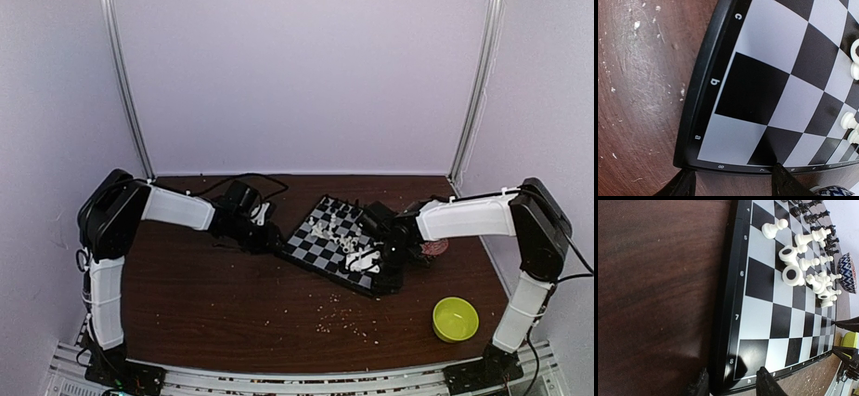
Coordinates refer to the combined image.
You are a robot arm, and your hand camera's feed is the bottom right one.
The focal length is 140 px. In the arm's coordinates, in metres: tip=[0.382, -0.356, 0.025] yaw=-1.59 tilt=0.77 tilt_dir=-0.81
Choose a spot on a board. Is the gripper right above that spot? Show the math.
Board: at (732, 322)
Going straight down, the gripper lands at: (731, 372)
Gap right in the image ≈ 0.000 m
Gap up in the image ≈ 0.038 m
Image right, in the arm's axes = (cos(yaw), sin(yaw)) = (cos(-1.59), sin(-1.59)) = (-0.019, -1.000)
Image up, in the arm's axes = (-sin(yaw), cos(yaw)) = (1.000, -0.019)
Move = gap right × image right + gap up × image up = 0.000 × (-0.019, -1.000) + 0.038 × (1.000, -0.019) = (0.038, -0.001) m
New position = tip + move = (0.382, -0.356) + (0.038, -0.001) = (0.420, -0.357) m
Distance to move = √(0.038² + (-0.001)²) = 0.038 m
Lined up (within 0.02 m)? 0.038 ≥ 0.02, so no
